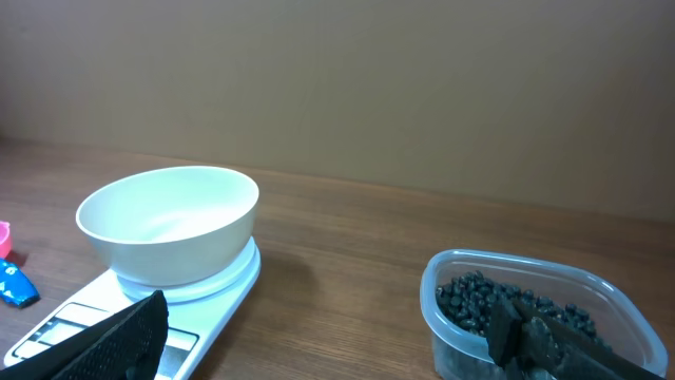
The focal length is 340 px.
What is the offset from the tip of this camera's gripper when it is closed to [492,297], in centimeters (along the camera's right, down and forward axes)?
(13.5, 5.7, 19.5)

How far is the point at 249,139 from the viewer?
2.208 ft

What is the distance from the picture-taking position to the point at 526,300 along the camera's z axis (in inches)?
11.70

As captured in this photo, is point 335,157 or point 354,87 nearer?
point 354,87

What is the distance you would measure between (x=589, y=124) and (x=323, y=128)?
1.376 ft

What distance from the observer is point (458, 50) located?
1.687ft

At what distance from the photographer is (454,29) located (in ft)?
1.656

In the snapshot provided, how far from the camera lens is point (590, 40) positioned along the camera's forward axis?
468 millimetres

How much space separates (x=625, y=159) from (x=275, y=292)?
55.2 cm

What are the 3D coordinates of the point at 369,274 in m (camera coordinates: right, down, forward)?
(0.042, 0.101, 0.403)

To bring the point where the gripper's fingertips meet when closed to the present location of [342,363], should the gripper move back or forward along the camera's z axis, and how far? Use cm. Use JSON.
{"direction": "forward", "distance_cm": 20.0}

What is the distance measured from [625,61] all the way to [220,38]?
62.5 cm

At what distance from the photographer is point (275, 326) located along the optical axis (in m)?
0.330

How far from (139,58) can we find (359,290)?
2.023 ft

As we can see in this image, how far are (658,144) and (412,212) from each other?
14.53 inches

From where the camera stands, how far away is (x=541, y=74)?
19.65 inches

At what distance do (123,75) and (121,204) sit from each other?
44.8 cm

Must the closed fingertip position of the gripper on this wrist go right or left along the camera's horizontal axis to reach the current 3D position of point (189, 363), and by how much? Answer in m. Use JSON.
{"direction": "left", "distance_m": 0.114}

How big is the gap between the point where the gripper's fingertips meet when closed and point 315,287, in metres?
0.297

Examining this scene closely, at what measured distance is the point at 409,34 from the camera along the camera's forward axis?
522mm

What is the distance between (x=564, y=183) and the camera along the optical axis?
1.817 ft

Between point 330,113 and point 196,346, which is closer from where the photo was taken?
point 196,346

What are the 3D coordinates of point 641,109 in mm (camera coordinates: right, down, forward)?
(441, -114, 485)

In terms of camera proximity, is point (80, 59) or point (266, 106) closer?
point (266, 106)

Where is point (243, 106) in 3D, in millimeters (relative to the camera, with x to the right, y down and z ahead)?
(-172, -157, 647)

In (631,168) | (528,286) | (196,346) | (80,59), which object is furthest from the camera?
(80,59)

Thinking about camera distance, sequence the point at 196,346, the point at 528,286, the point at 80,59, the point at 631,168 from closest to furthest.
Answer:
1. the point at 196,346
2. the point at 528,286
3. the point at 631,168
4. the point at 80,59
